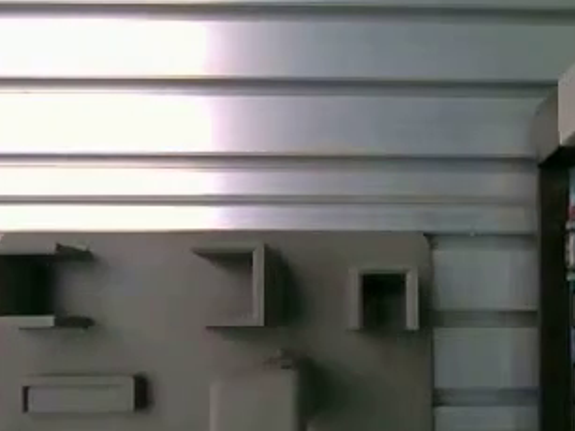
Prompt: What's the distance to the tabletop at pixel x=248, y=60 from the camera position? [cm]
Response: About 39.7cm from the camera.

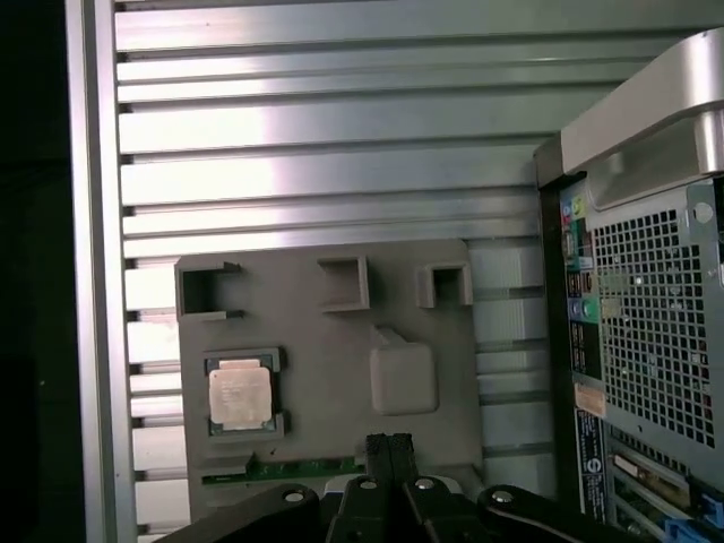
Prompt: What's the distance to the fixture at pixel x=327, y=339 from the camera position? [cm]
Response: About 33.2cm from the camera.

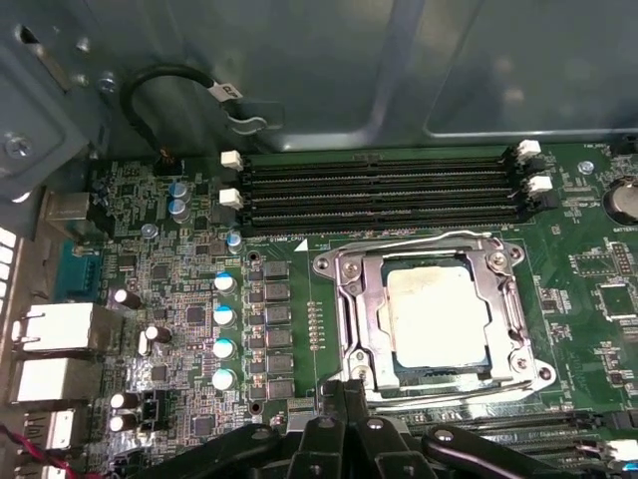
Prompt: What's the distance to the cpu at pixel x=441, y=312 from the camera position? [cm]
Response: About 17.4cm from the camera.

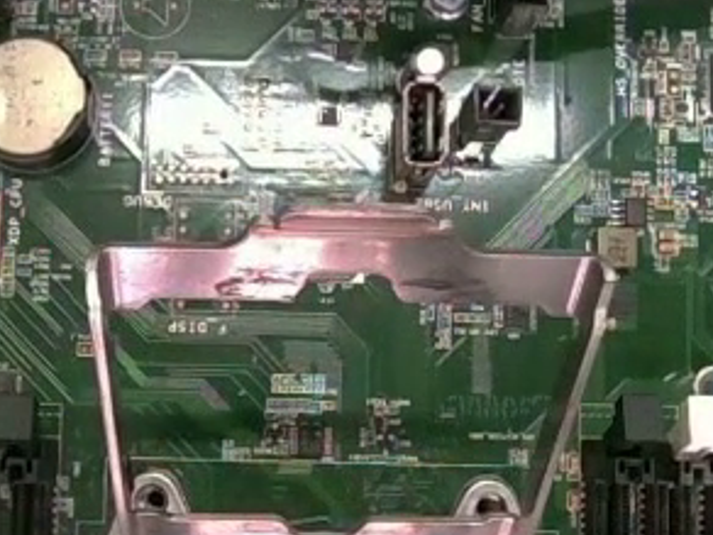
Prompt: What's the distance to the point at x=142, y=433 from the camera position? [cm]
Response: About 15.8cm from the camera.

